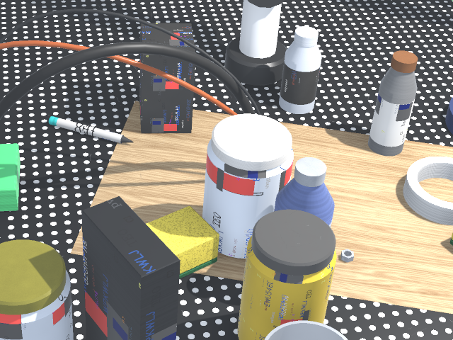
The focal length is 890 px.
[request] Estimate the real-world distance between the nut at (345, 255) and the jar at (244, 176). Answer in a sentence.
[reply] The distance separating the nut at (345, 255) and the jar at (244, 176) is roughly 169 millimetres.
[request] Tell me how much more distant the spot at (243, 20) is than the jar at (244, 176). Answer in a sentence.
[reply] Behind the jar at (244, 176), at a greater camera distance, sits the spot at (243, 20), by 322 millimetres.
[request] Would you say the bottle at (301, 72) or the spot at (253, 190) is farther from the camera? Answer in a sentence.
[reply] Between the bottle at (301, 72) and the spot at (253, 190), the greater distance from the camera belongs to the bottle at (301, 72).
